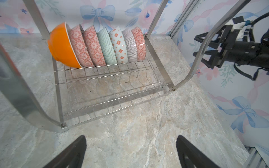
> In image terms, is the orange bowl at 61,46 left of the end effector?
yep
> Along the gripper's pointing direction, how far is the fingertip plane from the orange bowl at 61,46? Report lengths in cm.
18.7 centimetres along the approach axis.
